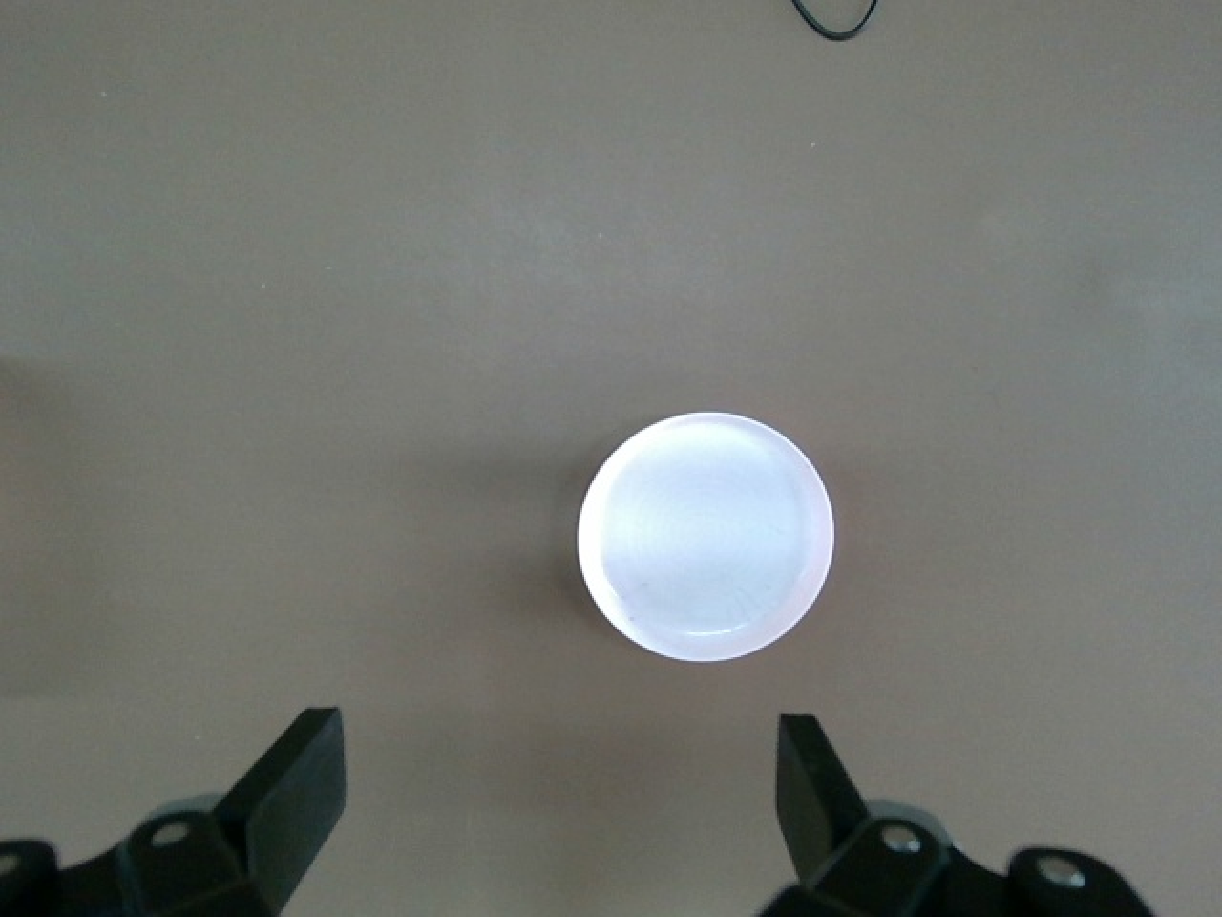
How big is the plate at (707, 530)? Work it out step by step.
True size: about 18.5 cm
Edge pixels: (579, 536), (833, 536)
Apparent size = 833 - 579 = 254 px
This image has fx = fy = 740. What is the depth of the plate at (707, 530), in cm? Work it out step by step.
Depth = focal length * true size / apparent size = 740 * 18.5 / 254 = 53.9 cm
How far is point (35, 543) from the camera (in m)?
0.547
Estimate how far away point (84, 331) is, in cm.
52.5
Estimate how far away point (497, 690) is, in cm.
56.9
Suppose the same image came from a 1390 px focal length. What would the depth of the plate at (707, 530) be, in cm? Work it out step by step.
Depth = focal length * true size / apparent size = 1390 * 18.5 / 254 = 101.2 cm
